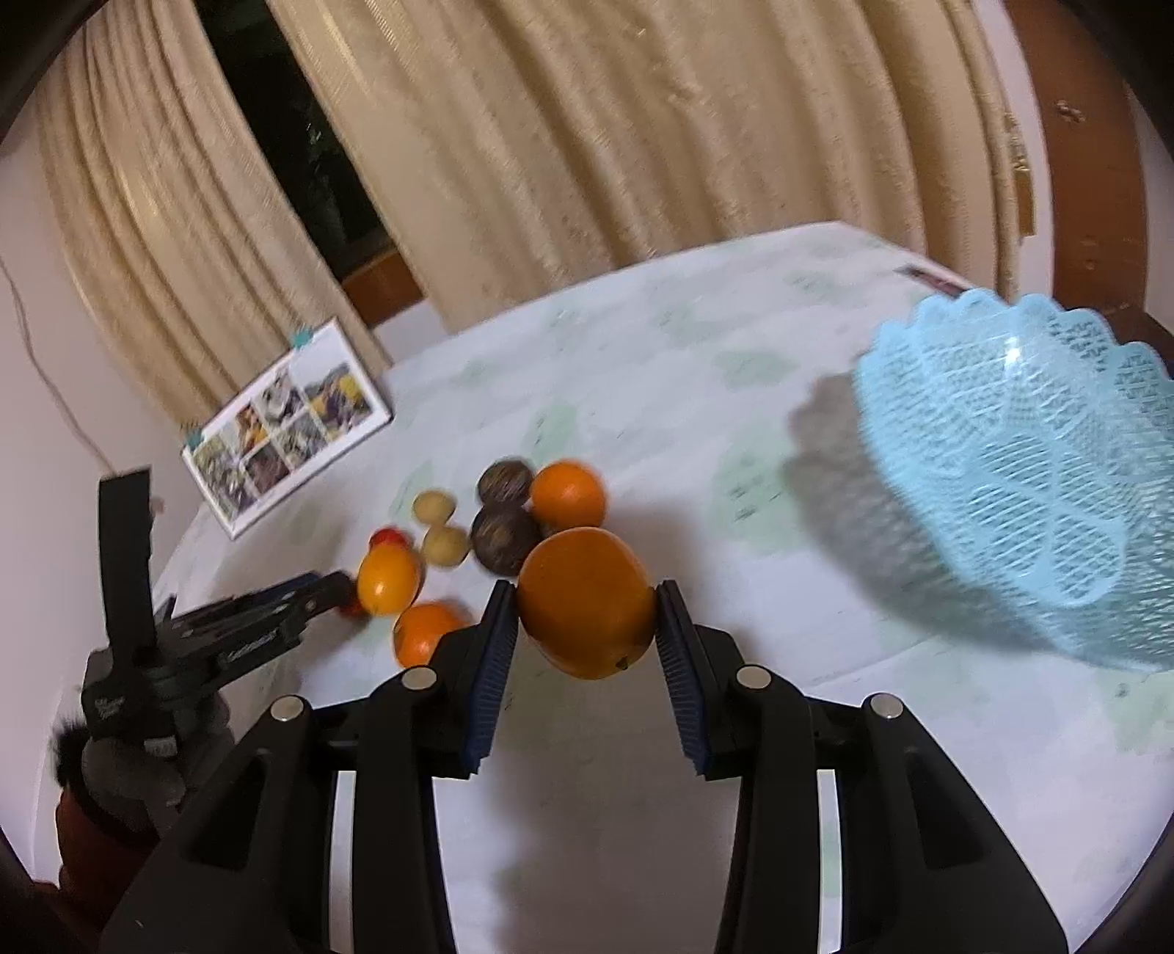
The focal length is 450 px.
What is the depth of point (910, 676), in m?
0.116
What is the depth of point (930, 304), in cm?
16.7
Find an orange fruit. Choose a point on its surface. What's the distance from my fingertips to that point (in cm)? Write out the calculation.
Where the fingertips would meet: at (586, 605), depth ≈ 12.9 cm
Orange fruit: at (585, 594), depth ≈ 10.6 cm
Ahead = object depth - fingertip depth = 10.6 - 12.9 = -2.3 cm
Right of the fingertips ≈ 0.0 cm
Down from the fingertips ≈ -0.9 cm
Straight-line distance = √(ahead² + right² + down²) = √((-2.3)² + 0.0² + (-0.9)²) = 2.5 cm
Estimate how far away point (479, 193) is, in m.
0.591
